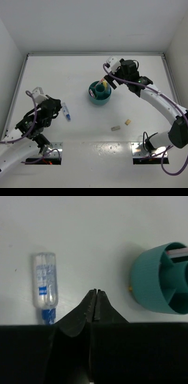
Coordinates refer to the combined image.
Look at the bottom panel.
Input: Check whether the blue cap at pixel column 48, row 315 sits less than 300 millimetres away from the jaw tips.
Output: yes
